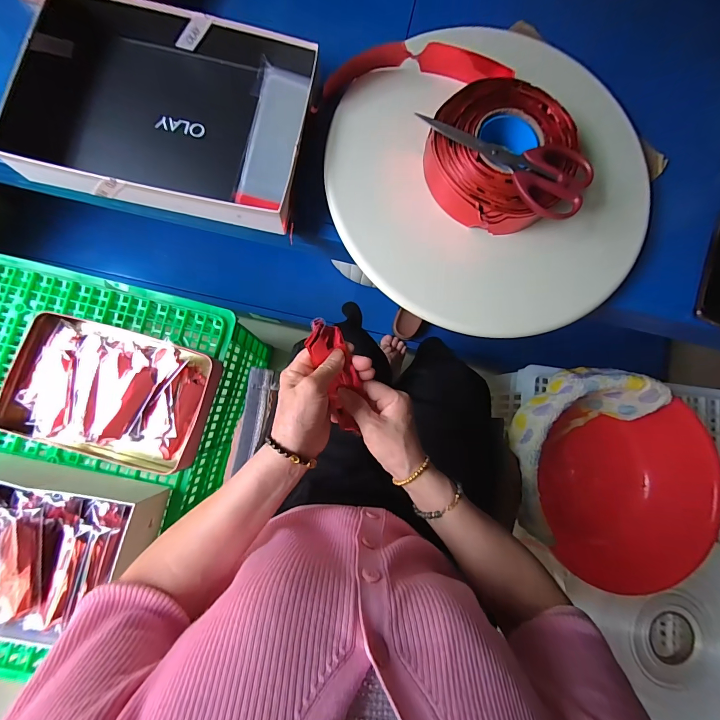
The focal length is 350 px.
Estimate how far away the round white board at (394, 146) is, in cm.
42.3
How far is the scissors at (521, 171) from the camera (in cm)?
38.2
